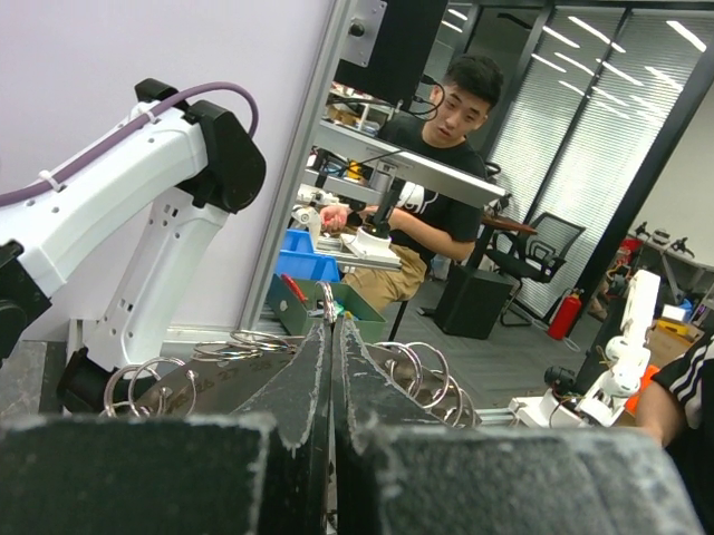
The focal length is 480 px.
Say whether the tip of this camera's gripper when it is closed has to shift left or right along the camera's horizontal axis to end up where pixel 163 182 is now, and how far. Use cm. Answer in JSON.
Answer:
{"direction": "left", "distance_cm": 15.5}

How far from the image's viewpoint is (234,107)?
724 mm

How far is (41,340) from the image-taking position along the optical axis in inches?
29.48

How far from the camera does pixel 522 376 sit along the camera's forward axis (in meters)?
3.17

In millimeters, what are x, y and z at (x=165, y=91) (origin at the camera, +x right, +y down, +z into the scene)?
(-167, -153, 412)

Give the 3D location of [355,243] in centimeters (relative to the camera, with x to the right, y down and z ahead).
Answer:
(-0.7, -7.6, 152.9)

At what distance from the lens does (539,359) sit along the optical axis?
355.1cm

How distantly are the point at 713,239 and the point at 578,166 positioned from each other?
1.15m

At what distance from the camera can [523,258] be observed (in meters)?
4.26

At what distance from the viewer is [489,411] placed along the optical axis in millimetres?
914

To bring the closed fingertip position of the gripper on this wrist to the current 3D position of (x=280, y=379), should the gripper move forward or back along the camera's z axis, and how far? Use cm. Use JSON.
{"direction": "back", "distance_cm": 5.5}

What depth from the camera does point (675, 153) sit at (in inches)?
151.12

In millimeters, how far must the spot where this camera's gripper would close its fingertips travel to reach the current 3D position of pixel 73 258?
282

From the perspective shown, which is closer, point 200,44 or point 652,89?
point 200,44

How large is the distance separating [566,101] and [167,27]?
14.306ft

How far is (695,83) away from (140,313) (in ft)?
14.72

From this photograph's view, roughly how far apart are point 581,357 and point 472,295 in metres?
1.22

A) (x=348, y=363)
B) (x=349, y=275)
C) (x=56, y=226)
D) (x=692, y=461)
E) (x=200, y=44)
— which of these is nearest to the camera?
(x=348, y=363)

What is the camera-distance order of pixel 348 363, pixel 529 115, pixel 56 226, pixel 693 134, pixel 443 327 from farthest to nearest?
1. pixel 529 115
2. pixel 693 134
3. pixel 443 327
4. pixel 56 226
5. pixel 348 363

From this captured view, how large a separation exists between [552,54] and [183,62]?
451.0cm

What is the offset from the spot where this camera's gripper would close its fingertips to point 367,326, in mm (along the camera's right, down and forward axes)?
(28, 103, 854)

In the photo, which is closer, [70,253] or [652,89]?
[70,253]

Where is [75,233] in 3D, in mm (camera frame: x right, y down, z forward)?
(-204, -25, 340)

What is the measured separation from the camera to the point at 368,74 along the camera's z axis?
36.02 inches

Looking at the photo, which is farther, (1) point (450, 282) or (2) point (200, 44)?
(1) point (450, 282)

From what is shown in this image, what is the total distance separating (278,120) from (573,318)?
12.838 ft

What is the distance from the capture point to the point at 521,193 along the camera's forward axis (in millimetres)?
4531
